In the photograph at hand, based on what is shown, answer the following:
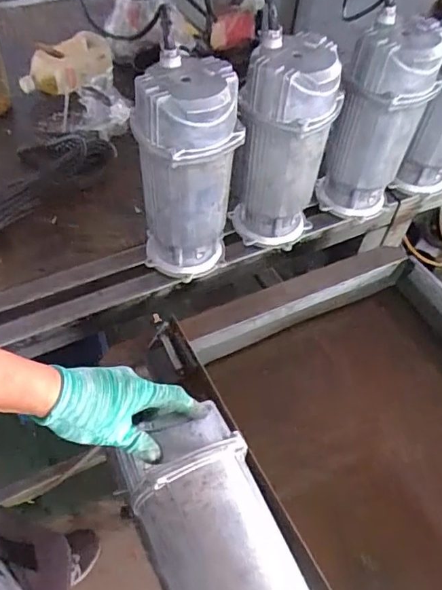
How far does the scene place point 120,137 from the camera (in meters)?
1.046

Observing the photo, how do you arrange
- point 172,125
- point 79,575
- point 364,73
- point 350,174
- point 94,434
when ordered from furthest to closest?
point 79,575 > point 350,174 > point 364,73 > point 172,125 > point 94,434

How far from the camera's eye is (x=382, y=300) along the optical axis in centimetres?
94.7

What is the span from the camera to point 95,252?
0.855m

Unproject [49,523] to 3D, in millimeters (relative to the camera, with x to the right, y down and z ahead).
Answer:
(-446, 592, 1290)

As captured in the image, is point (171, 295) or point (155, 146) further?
point (171, 295)

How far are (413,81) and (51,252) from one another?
0.606 m

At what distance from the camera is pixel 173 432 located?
53.4 centimetres

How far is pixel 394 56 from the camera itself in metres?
0.722

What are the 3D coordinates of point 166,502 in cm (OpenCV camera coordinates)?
(-5.5, 20.7, 49.9)

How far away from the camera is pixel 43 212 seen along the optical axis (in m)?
0.910

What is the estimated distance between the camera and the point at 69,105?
1.100 metres

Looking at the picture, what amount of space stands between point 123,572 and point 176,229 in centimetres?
94.9

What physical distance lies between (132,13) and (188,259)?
0.662 m

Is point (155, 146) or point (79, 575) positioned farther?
point (79, 575)

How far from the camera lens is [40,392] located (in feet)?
1.466

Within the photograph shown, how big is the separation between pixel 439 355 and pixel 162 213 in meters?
0.597

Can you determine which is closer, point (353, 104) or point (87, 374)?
point (87, 374)

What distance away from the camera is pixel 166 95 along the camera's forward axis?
610mm

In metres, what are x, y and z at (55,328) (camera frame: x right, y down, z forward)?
(-0.251, 0.052, 0.765)

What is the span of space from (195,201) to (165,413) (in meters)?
0.298

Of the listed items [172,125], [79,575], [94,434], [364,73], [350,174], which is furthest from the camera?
[79,575]

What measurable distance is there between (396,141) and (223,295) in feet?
1.213
